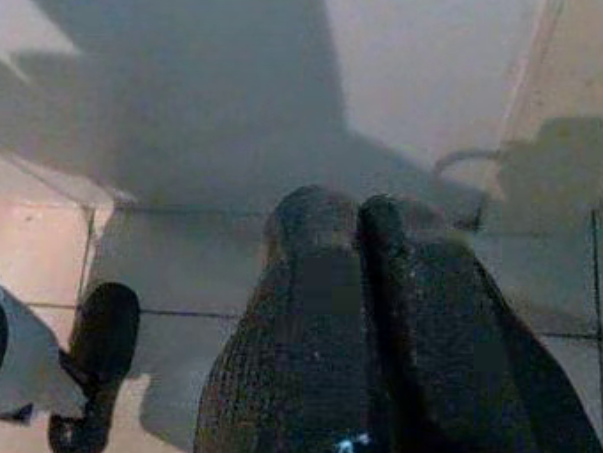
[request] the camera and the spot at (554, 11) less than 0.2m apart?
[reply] No
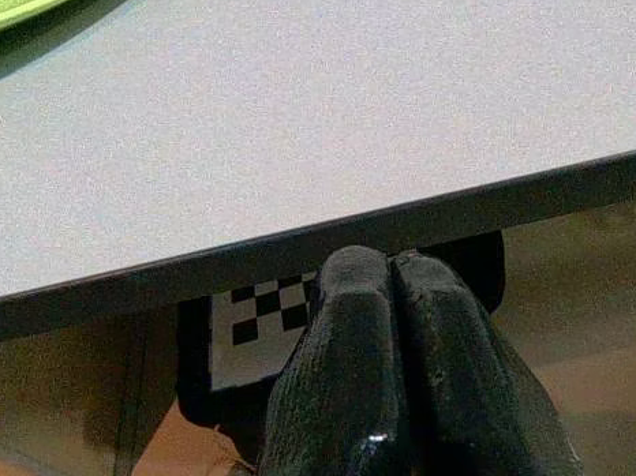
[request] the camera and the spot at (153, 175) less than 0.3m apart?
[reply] Yes
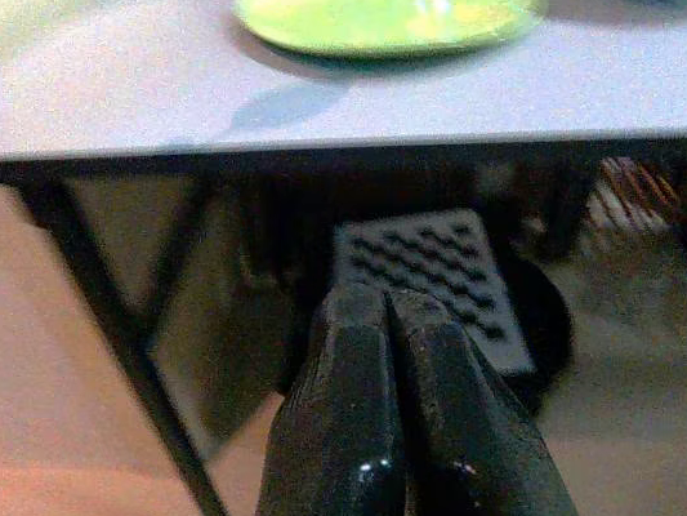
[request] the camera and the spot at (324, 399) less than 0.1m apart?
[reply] Yes
